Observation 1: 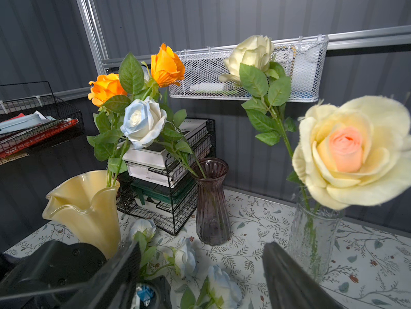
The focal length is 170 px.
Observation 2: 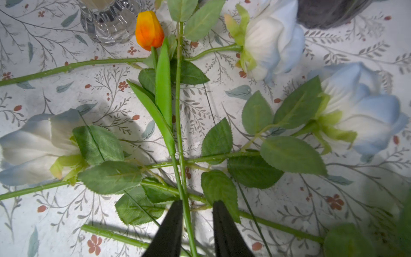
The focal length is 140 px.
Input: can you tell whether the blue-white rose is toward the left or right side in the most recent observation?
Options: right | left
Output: right
